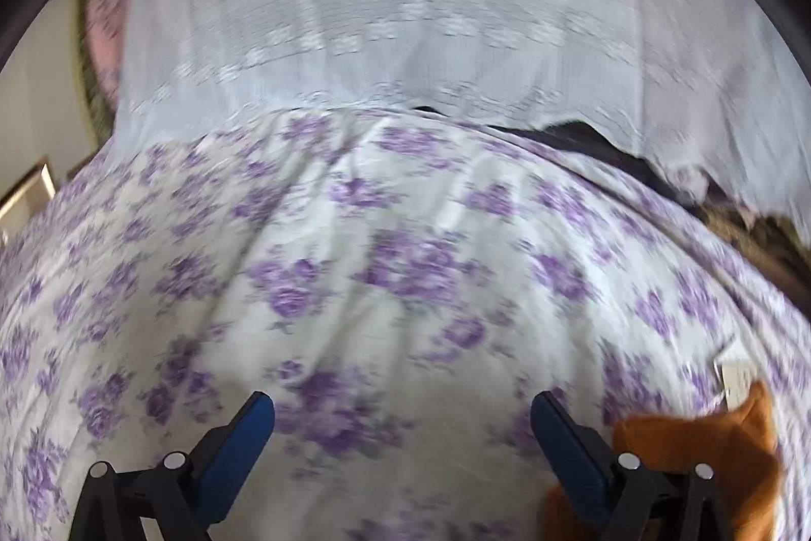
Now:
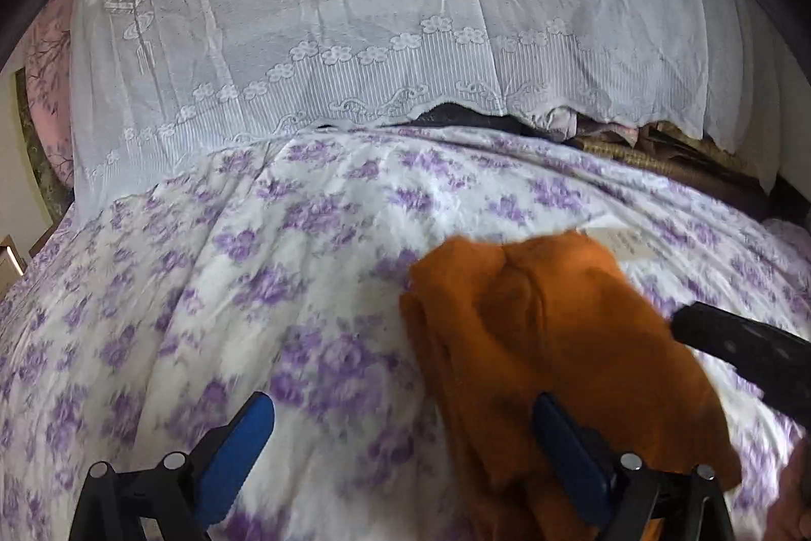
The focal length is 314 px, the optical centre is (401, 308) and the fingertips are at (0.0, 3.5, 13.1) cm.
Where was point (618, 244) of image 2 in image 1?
[742, 388]
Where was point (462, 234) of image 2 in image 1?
[614, 350]
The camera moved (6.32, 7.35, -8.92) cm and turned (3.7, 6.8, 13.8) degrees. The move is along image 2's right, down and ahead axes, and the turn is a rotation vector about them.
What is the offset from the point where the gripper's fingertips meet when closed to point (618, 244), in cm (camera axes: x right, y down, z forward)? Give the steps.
Match in image 1: (742, 388)
Lens distortion: too large to triangulate
Depth: about 25.4 cm
Right of the camera: about 21.7 cm
Down from the camera: about -6.4 cm
Offset = (right, down, depth) - fingertips = (21.7, -6.4, 25.4) - (0.0, 3.5, 13.1) = (21.7, -9.9, 12.3) cm
Between the fingers? no
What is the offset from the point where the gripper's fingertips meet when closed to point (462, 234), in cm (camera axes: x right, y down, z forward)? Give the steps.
Match in image 1: (614, 350)
Lens distortion: too large to triangulate
Depth: about 25.5 cm
Right of the camera: about 5.1 cm
Down from the camera: about -6.2 cm
Offset = (right, down, depth) - fingertips = (5.1, -6.2, 25.5) - (0.0, 3.5, 13.1) = (5.1, -9.7, 12.4) cm
Between the fingers? no
